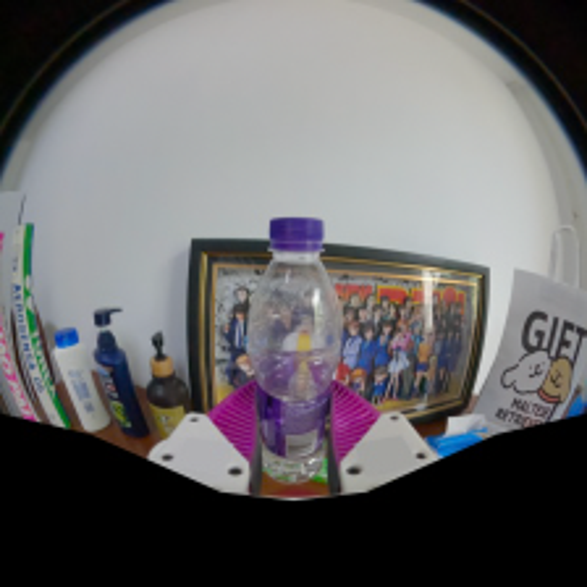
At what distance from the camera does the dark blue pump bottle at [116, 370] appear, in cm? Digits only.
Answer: 24.8
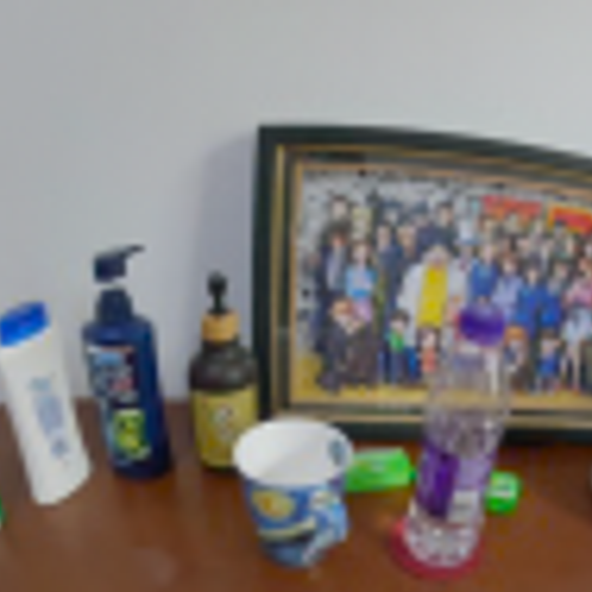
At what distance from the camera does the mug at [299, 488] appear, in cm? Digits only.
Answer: 37.9
